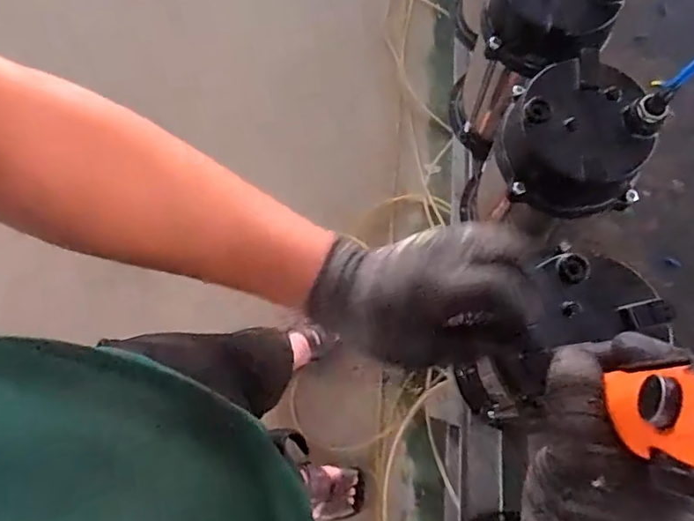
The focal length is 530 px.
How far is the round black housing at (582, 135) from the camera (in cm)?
44.5
